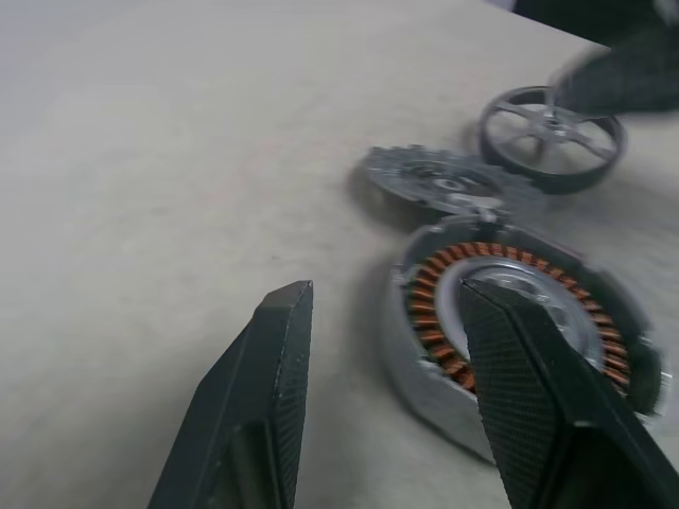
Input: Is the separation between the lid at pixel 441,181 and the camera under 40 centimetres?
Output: Yep.
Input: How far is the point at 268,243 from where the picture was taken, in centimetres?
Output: 16.8 centimetres.
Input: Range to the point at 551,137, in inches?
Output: It's roughly 8.6 inches from the lens.
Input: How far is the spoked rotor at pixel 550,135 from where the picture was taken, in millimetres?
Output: That's 218 millimetres.
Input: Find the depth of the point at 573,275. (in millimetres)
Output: It's about 153 millimetres away.
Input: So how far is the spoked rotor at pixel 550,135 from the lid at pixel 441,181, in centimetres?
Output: Around 7.1 centimetres, point to point.
